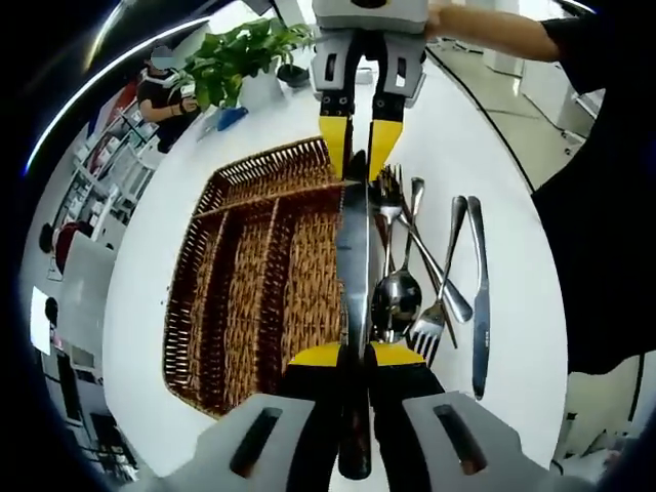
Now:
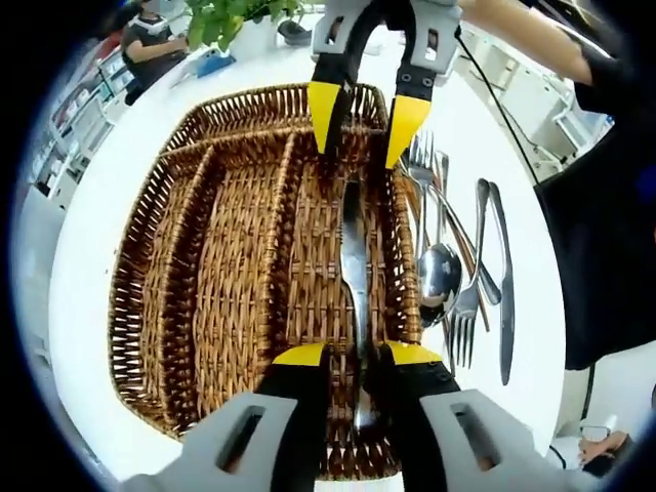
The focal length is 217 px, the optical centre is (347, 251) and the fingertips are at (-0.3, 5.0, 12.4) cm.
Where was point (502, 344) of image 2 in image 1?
[474, 360]
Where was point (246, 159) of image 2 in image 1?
[255, 216]
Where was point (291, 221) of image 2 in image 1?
[285, 265]
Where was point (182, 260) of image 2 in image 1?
[215, 294]
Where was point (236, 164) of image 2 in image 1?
[249, 220]
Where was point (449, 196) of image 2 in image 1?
[419, 221]
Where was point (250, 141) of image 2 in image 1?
[253, 205]
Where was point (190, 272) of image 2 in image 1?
[221, 301]
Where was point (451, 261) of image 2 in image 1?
[413, 285]
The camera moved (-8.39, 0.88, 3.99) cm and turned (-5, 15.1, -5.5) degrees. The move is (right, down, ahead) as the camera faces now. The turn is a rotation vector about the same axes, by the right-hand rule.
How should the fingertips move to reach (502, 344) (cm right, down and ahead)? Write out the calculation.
Match in image 1: (474, 360)
Lens distortion: too large to triangulate
Depth by eye ≈ 15.2 cm
Right of the camera ≈ 14.6 cm
Down from the camera ≈ 8.7 cm
Offset = (right, down, depth) − fingertips = (14.6, 8.7, 15.2) − (-0.3, 5.0, 12.4) = (14.9, 3.7, 2.8) cm
Would closing now pinch that exact spot? no
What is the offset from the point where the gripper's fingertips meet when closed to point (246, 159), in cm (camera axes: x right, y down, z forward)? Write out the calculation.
Match in image 1: (255, 216)
Lens distortion: significant, but it mostly cancels in the depth
Corrected for the turn = (255, 216) rotated by (5, -15.1, 5.5) degrees = (180, 175)
Shift in x = 180 − 246 = -66 px
Pixels from centre = 180 − 347 = -167 px
Depth = (focal length × move right − pixels from centre × move ahead) ÷ shift = (217 × (-8.39) − (-167) × 3.99) ÷ (-66) = (-1820.63 − (-666.33)) ÷ (-66) = -1154.3 ÷ (-66) = 17.5 cm
Right of the camera ≈ -9.6 cm
Down from the camera ≈ -8.8 cm
Offset = (right, down, depth) − fingertips = (-9.6, -8.8, 17.5) − (-0.3, 5.0, 12.4) = (-9.3, -13.8, 5.1) cm
Would closing now pinch that exact spot? no
